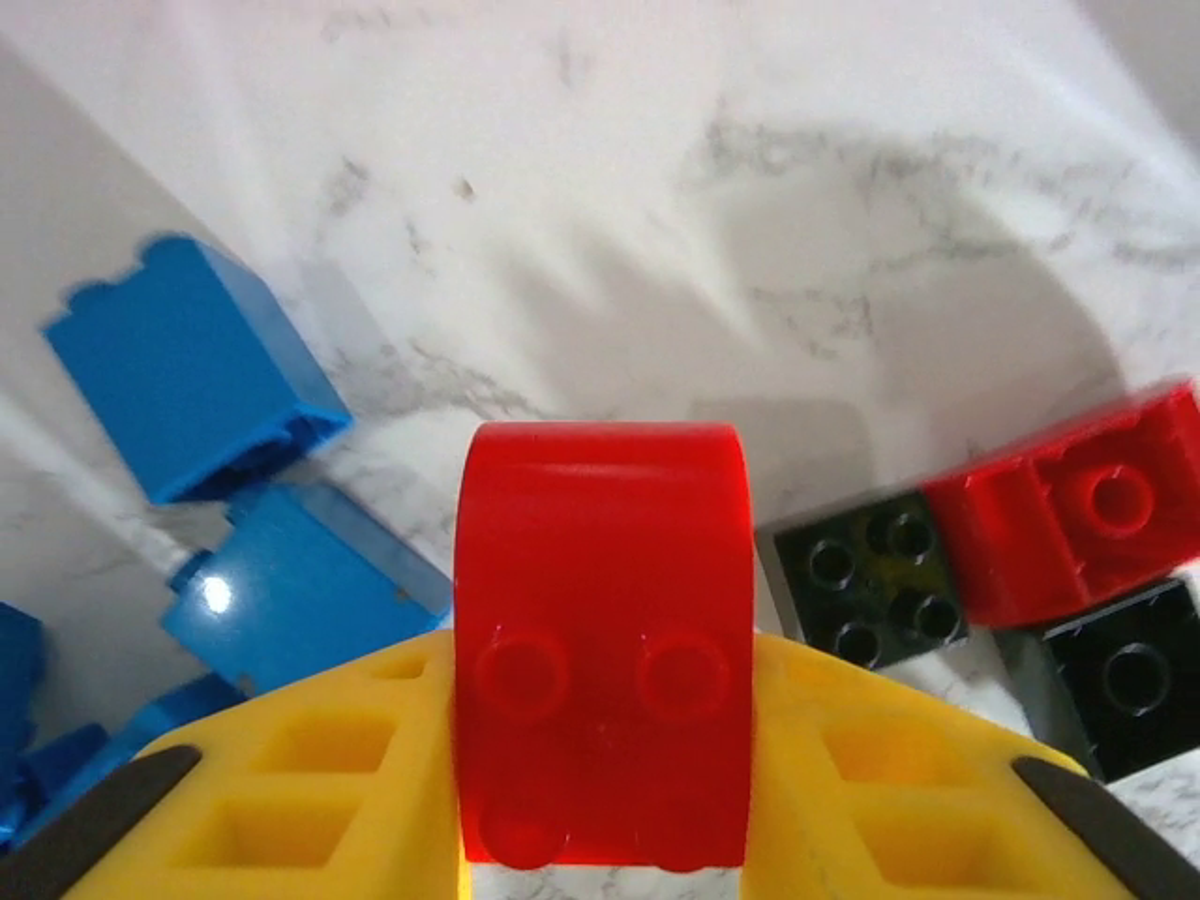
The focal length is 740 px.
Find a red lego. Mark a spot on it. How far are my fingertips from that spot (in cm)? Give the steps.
Where the fingertips would meet: pixel (605, 675), depth ≈ 9.5 cm
Red lego: pixel (606, 544), depth ≈ 7.8 cm
Forward = object depth - fingertip depth = 7.8 - 9.5 = -1.7 cm
Right of the fingertips ≈ 0.0 cm
Down from the fingertips ≈ -1.9 cm
Distance = √(forward² + right² + down²) = √((-1.7)² + 0.0² + (-1.9)²) = 2.5 cm
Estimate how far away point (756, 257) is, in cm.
16.4
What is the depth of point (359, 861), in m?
0.053
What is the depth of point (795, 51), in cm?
16.7
